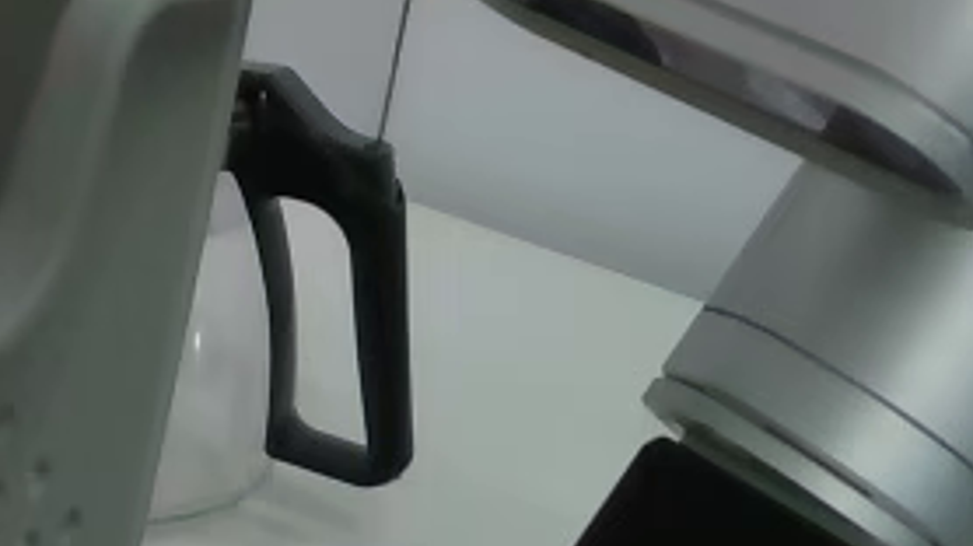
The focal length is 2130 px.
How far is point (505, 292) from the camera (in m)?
0.84
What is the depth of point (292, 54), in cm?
85.8
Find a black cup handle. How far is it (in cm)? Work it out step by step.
Pixel: (292, 152)
Edge pixels: (302, 81), (358, 483)
Size in pixels = √((358 − 302)² + (483 − 81)²) = 406 px
Real size ≈ 10.8 cm
Distance from the camera = focal length × real size / size in pixels = 2130 × 10.8 / 406 = 56.7 cm
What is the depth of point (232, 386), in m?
0.58
